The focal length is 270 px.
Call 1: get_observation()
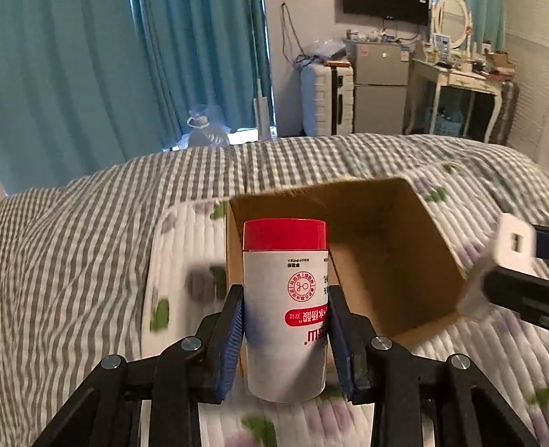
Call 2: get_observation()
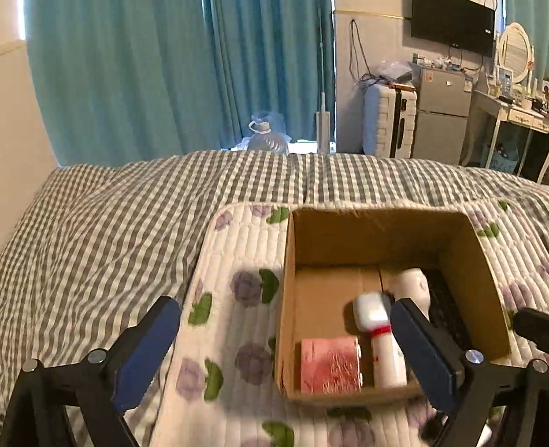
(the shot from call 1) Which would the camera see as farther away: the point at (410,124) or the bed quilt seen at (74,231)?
The point at (410,124)
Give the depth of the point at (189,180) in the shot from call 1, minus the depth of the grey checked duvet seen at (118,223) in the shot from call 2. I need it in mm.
103 mm
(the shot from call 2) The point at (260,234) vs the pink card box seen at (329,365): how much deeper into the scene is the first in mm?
137 mm
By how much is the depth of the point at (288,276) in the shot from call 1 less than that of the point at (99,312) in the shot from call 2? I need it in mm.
168 mm
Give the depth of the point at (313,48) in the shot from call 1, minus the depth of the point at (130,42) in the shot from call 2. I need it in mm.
727 mm
